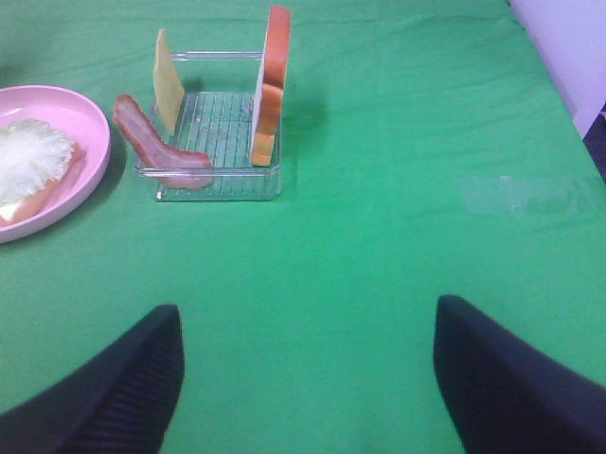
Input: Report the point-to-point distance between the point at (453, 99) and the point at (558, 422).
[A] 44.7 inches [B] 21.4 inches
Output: [B]
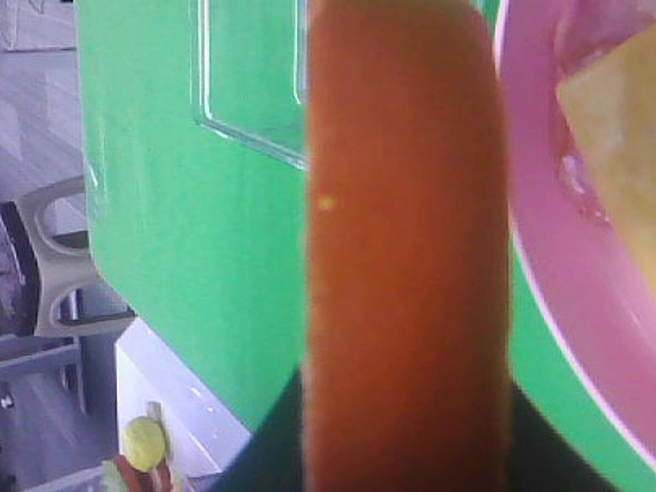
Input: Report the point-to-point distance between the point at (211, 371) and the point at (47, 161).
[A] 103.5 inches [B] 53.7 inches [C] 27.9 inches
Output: [A]
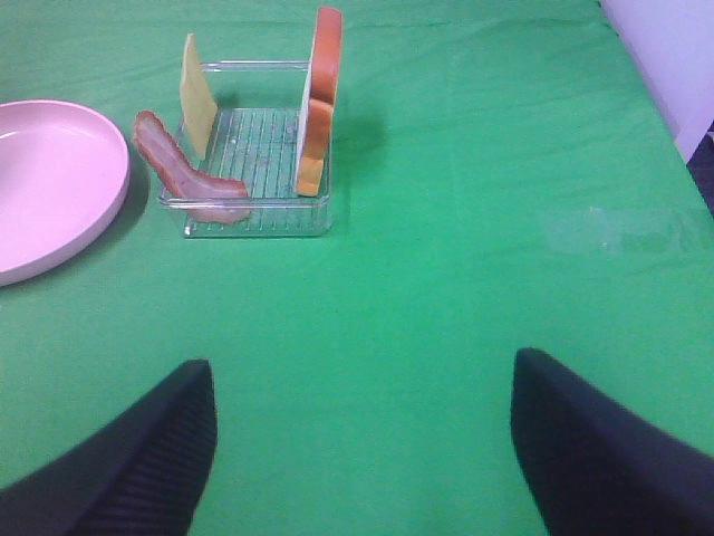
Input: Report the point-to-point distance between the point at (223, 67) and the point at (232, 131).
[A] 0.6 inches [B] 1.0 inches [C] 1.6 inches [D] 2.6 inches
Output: [D]
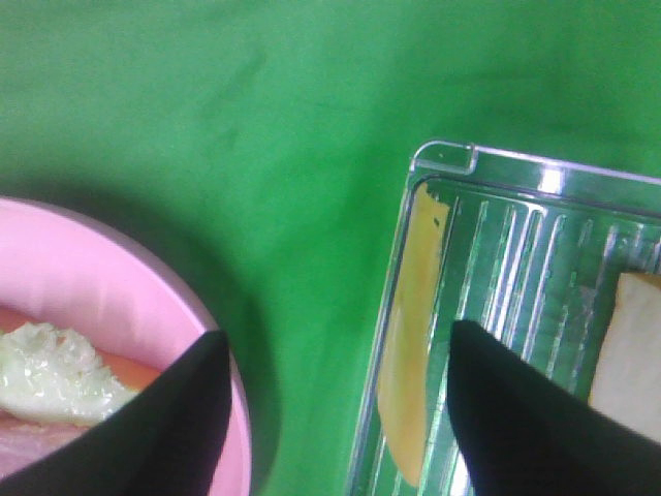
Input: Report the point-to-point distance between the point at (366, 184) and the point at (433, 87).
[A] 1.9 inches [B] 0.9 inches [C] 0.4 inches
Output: [A]
